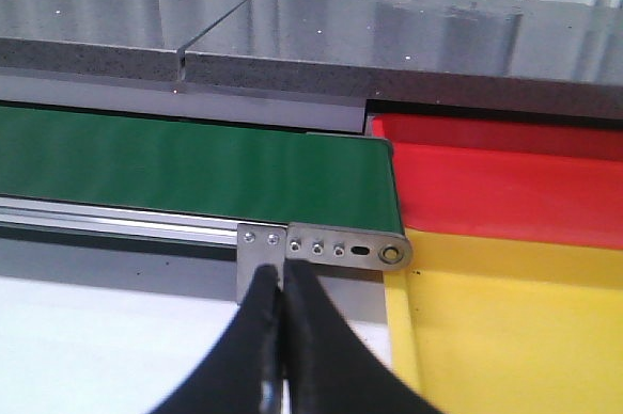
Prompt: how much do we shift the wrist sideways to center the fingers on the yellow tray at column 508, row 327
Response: Right 6 inches

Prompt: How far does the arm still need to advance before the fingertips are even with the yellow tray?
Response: Around 8 inches

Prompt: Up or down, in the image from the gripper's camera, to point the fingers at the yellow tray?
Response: Down

